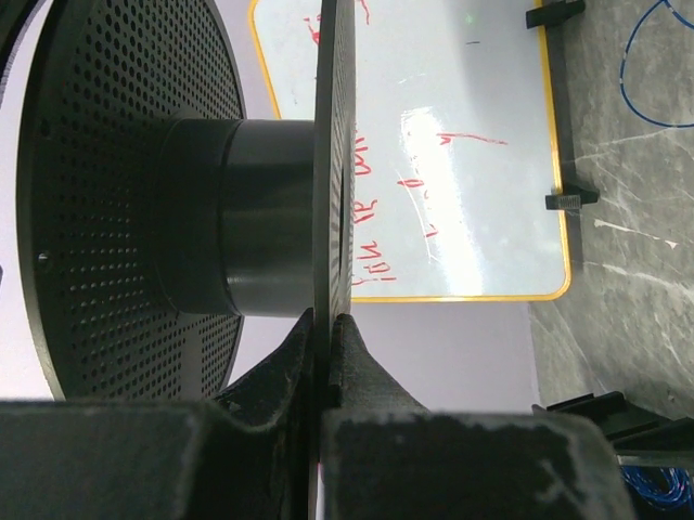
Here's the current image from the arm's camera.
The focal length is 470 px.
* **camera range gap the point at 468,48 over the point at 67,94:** 11.2 inches.
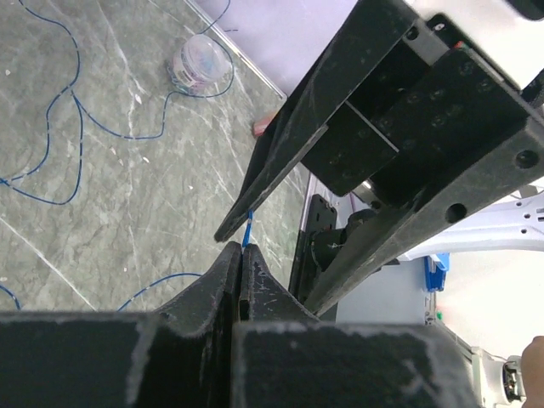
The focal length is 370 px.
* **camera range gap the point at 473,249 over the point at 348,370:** 17.1 inches.
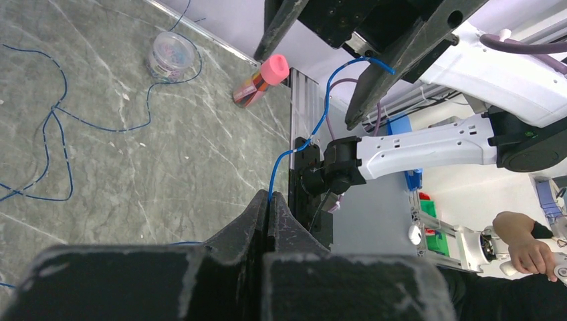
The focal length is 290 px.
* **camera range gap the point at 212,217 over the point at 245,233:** 14.2 inches.
